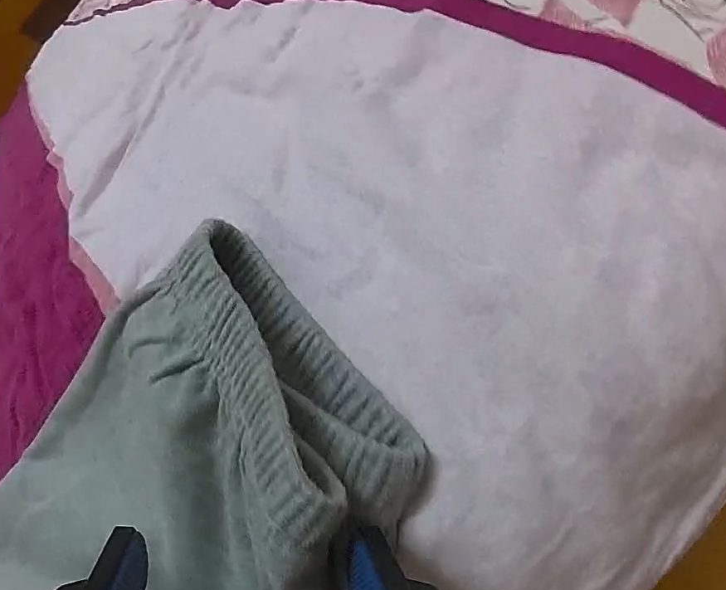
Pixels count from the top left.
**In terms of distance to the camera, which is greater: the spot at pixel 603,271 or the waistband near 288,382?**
the waistband near 288,382

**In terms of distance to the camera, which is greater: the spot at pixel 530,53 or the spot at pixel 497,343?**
the spot at pixel 530,53

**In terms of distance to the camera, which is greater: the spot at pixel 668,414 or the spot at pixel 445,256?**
the spot at pixel 445,256

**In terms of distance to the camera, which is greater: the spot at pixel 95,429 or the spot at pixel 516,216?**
the spot at pixel 95,429

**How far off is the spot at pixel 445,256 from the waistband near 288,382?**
5.9 centimetres

